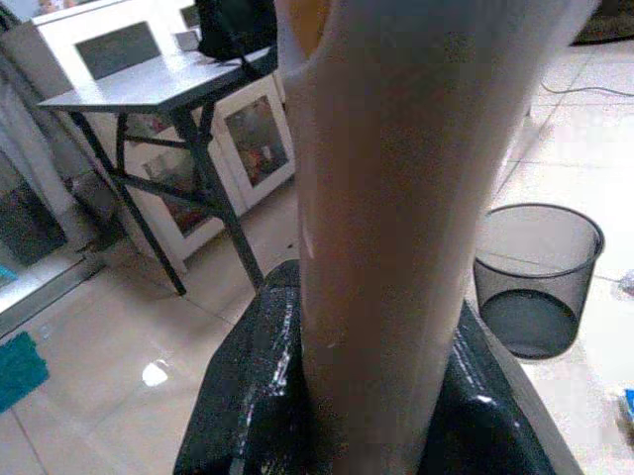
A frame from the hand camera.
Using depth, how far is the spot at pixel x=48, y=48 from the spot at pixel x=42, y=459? roughly 1010 mm
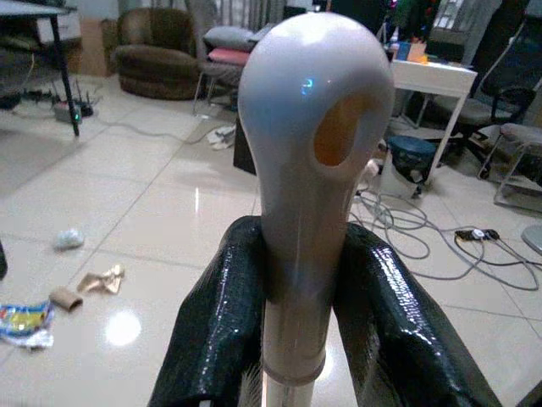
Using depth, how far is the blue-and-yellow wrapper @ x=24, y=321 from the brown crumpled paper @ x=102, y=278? roughly 224 mm
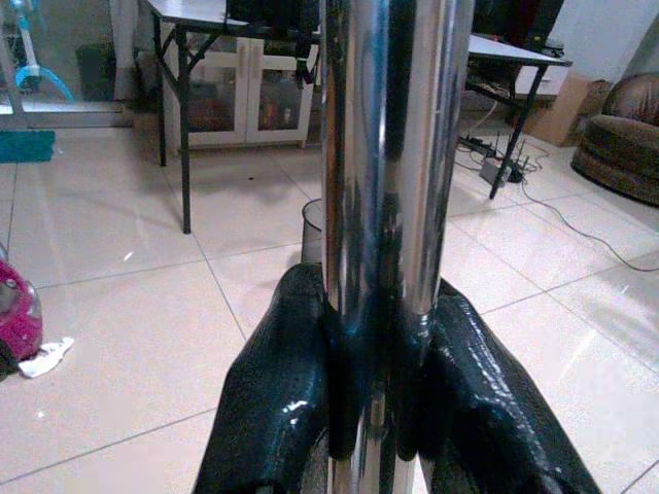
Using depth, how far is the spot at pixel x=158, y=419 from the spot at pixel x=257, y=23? roughly 1032 mm
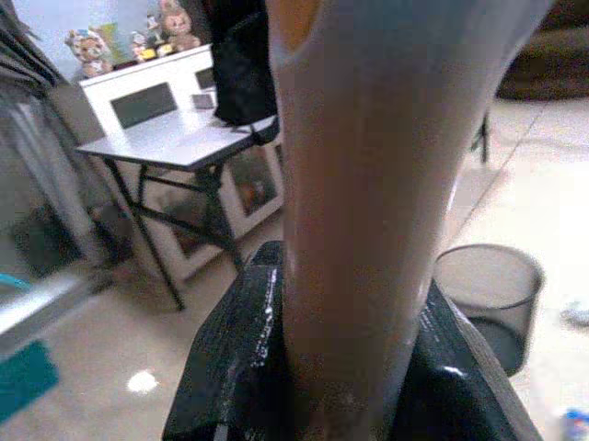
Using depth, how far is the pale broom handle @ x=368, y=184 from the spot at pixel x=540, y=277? roughly 909 mm
